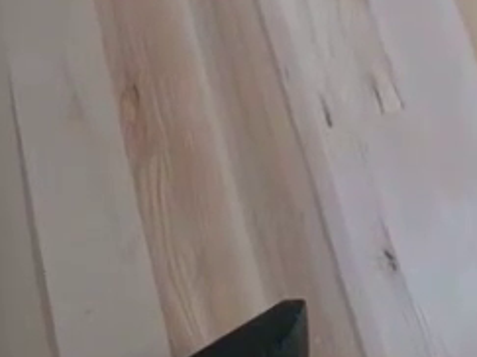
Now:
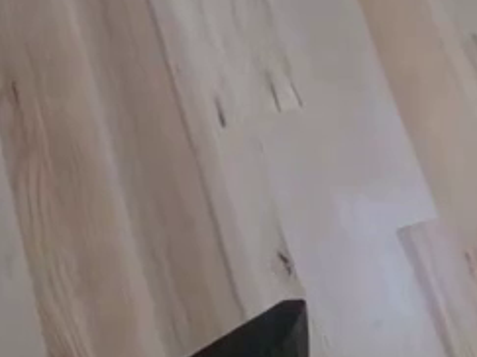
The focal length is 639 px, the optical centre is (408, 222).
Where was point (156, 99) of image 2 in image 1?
[266, 100]
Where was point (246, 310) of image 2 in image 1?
[352, 306]
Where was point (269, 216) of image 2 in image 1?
[375, 214]
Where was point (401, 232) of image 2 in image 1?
out of view
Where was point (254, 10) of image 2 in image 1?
[357, 16]
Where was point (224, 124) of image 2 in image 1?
[331, 124]
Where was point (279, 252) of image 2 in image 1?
[385, 249]
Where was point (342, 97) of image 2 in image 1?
[442, 99]
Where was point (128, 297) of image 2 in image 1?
[242, 289]
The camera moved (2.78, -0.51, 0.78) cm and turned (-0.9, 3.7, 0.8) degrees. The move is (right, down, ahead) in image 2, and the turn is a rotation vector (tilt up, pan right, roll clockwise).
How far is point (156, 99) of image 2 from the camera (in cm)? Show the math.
Match in image 1: (266, 100)
Lens distortion: small
Without the rotation = (266, 100) rotated by (0.9, -3.7, -0.8) degrees = (220, 90)
Disparity in x = 220 - 156 = 64 px
Pixels from centre = 220 - 408 = -188 px
Depth = (focal length * move right - pixels from centre * move ahead) / disparity = (639 * 2.78 - (-188) * 0.78) / 64 = (1776.42 - (-146.64)) / 64 = 1923.06 / 64 = 30.0 cm
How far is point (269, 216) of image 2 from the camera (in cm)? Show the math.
Match in image 1: (375, 214)
Lens distortion: small
Without the rotation = (375, 214) rotated by (0.9, -3.7, -0.8) degrees = (333, 205)
Disparity in x = 333 - 269 = 64 px
Pixels from centre = 333 - 408 = -75 px
Depth = (focal length * move right - pixels from centre * move ahead) / disparity = (639 * 2.78 - (-75) * 0.78) / 64 = (1776.42 - (-58.5)) / 64 = 1834.92 / 64 = 28.7 cm
